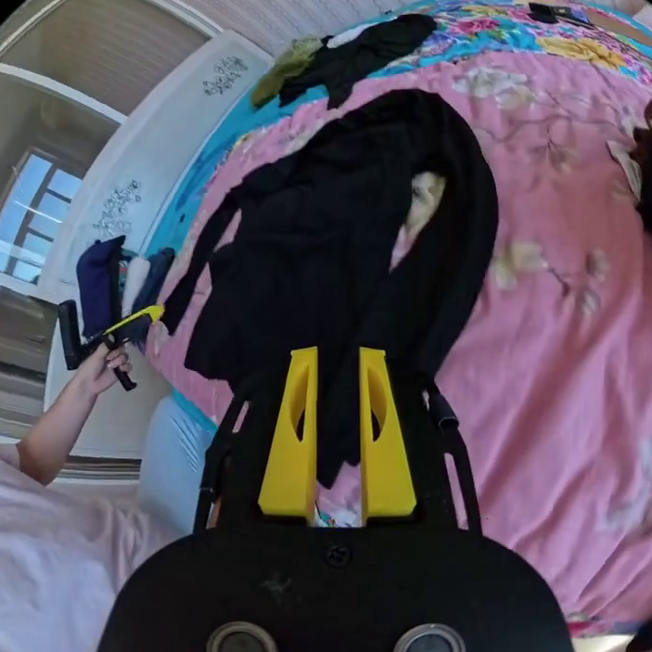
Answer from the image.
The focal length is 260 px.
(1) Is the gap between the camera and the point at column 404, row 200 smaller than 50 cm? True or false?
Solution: true
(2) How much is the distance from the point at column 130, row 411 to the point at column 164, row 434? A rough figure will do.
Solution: 123 cm
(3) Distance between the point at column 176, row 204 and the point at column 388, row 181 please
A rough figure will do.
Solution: 130 cm
